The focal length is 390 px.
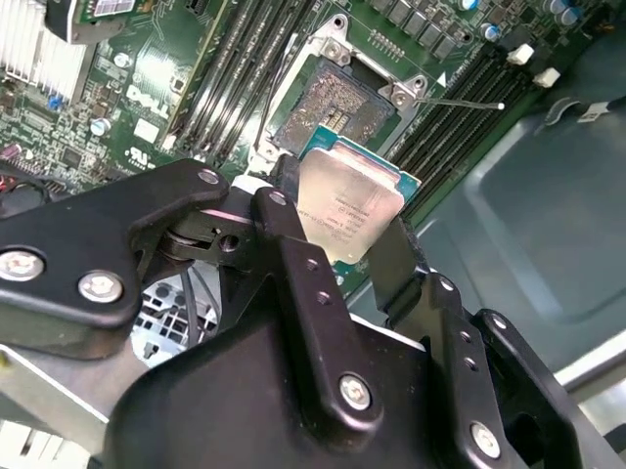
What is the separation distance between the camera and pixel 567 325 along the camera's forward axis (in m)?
0.14

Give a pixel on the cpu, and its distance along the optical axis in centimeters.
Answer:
(347, 211), 15.0 centimeters

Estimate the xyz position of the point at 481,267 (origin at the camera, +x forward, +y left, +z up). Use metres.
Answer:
(0.201, -0.088, -0.018)

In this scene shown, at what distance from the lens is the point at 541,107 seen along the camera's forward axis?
0.722ft

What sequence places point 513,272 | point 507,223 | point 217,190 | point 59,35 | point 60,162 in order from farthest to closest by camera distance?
1. point 60,162
2. point 507,223
3. point 513,272
4. point 59,35
5. point 217,190

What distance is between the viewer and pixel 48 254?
6.1 cm

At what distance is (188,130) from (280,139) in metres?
0.06

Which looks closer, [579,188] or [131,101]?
[579,188]

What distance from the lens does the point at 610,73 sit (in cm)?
18.6

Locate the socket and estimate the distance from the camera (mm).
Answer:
(333, 102), 226 mm

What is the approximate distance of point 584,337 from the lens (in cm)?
13.0

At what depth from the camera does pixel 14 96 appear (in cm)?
23.3

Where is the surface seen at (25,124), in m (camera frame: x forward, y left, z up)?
(0.242, 0.180, 0.068)

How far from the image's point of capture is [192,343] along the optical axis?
0.25m

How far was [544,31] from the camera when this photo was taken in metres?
0.20

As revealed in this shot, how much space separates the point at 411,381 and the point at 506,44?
0.18 meters

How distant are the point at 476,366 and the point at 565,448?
0.02m

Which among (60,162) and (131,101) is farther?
(60,162)

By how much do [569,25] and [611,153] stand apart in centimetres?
8.3
